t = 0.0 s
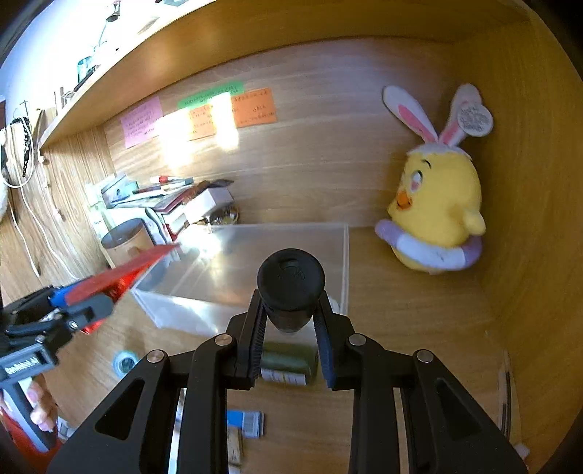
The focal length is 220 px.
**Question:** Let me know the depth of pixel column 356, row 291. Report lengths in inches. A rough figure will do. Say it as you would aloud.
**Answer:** Eleven inches.

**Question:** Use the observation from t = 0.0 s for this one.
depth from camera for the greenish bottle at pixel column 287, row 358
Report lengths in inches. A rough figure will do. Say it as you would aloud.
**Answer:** Seven inches.

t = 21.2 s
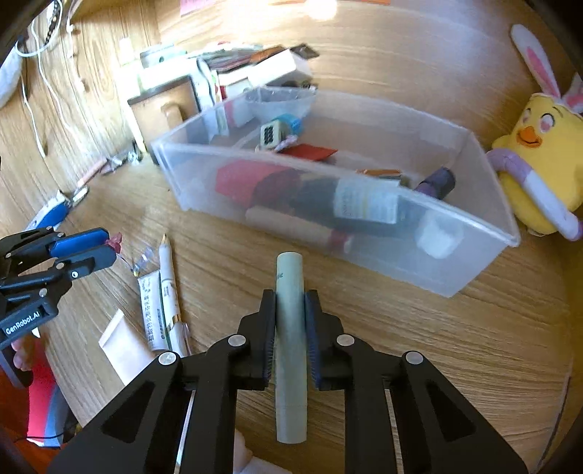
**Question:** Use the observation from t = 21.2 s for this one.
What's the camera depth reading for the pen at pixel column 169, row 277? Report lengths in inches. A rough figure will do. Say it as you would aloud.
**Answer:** Six inches.

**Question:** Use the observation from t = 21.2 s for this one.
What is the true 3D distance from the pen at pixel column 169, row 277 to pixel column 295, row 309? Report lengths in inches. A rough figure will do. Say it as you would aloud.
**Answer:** Four inches.

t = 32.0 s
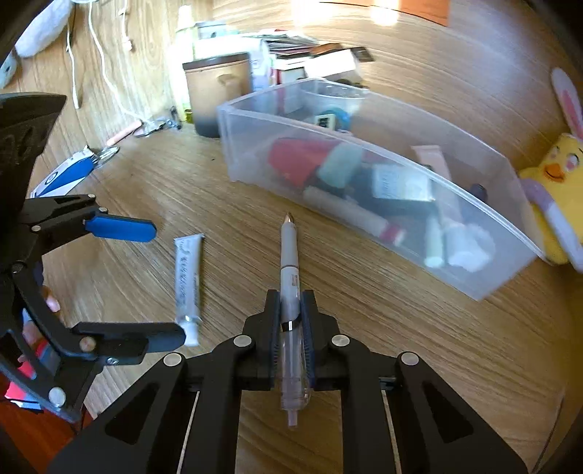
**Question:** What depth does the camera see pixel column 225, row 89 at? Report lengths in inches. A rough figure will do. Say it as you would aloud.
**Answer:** Eight inches.

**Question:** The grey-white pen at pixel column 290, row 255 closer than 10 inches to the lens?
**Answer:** Yes.

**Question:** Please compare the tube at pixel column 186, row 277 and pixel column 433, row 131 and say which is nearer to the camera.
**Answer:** The tube at pixel column 186, row 277.

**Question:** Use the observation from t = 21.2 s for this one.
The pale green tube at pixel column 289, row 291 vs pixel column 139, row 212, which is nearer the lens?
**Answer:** The pale green tube at pixel column 289, row 291.

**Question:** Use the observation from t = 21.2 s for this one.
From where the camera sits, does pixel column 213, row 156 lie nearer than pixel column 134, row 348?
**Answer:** No.

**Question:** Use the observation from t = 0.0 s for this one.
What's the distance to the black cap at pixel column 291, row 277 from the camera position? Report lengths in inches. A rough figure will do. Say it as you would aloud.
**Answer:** Three inches.

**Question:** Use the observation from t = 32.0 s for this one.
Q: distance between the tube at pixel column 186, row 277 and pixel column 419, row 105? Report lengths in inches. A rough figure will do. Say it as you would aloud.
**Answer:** Fifteen inches.

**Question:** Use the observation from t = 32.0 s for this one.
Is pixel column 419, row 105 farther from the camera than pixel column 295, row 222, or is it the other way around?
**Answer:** Pixel column 419, row 105.

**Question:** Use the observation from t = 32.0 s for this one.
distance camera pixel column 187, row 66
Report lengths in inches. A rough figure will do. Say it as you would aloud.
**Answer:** Eight inches.

